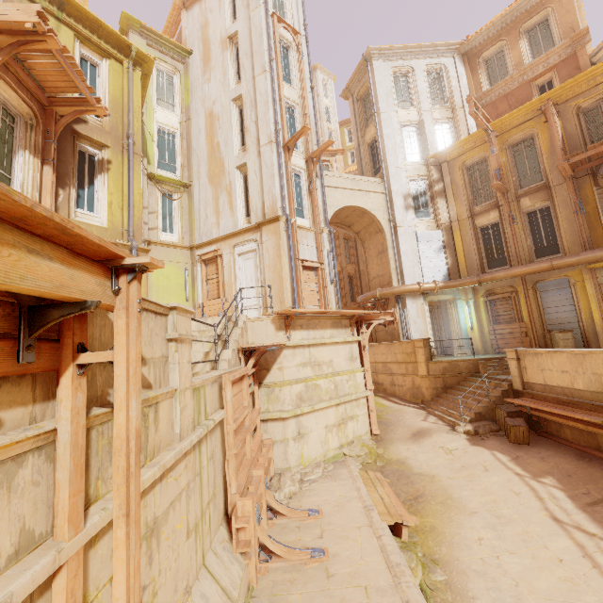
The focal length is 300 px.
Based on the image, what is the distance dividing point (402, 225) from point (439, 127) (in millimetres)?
7676

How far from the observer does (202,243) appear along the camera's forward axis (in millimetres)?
15609

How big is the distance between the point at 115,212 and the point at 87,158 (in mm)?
2143

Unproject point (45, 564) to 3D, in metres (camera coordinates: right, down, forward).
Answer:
(-1.37, 1.41, 1.61)

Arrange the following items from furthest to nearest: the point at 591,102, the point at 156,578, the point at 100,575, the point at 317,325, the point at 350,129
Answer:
the point at 350,129 > the point at 591,102 > the point at 317,325 > the point at 156,578 > the point at 100,575

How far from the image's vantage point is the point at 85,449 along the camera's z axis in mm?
1979

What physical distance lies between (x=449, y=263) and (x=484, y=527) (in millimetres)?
14043

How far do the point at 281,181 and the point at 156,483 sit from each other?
13039mm

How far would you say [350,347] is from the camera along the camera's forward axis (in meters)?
12.1

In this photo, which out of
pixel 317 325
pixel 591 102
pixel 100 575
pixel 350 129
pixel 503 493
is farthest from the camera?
pixel 350 129

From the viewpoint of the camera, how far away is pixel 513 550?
6305mm

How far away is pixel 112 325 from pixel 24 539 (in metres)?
1.51

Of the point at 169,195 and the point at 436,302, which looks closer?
the point at 169,195

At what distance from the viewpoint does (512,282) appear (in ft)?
52.1

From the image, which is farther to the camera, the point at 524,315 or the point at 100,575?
the point at 524,315

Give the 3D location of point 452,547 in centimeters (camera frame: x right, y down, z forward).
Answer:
(326, 532, 651)

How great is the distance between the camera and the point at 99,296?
6.03 feet

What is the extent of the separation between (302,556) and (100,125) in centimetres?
1480

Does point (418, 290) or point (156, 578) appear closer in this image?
point (156, 578)

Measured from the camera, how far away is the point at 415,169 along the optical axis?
1902 cm

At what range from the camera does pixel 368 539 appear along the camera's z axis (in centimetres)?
605

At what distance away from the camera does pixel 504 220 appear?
16.3 meters

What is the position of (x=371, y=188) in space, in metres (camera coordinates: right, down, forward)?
(4.33, -6.94, 18.58)
